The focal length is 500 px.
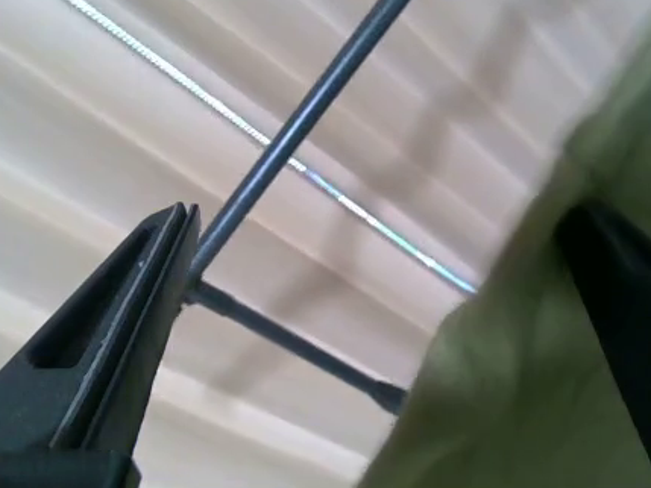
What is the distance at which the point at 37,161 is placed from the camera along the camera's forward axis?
545 mm

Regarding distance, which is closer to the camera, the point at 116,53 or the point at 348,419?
the point at 116,53

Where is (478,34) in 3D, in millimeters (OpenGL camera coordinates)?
(196, 269, -612)

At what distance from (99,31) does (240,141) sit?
18.2 centimetres

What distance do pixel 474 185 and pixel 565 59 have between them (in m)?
0.212

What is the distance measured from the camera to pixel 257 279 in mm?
673

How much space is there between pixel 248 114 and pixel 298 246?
0.186 metres

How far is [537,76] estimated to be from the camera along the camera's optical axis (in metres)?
0.660

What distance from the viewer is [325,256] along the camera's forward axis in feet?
2.230

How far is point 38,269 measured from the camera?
597 millimetres

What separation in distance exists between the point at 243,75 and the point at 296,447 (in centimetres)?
59.5

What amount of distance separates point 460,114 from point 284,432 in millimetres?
562

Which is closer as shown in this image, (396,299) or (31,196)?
(31,196)

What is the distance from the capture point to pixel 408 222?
692mm

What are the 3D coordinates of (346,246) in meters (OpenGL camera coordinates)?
(0.030, -0.002, -0.681)

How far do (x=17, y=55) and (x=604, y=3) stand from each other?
0.719 metres

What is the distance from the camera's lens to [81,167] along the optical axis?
0.560m

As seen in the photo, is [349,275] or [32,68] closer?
[32,68]

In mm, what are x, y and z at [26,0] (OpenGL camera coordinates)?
(-290, 237, -476)

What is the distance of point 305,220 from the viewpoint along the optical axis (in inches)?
25.48

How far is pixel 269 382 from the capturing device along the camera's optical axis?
2.452ft
